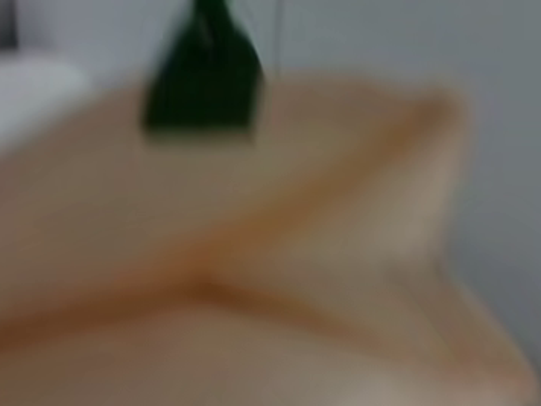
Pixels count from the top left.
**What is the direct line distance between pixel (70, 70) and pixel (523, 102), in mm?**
Estimated: 465 millimetres.

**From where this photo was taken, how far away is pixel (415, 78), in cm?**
51.0 centimetres, roughly.

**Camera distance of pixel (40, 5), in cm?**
It's 84.3 centimetres away.

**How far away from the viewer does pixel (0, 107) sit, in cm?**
Looks like 73.2 centimetres.

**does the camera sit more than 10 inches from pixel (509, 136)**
yes

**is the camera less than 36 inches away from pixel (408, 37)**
yes

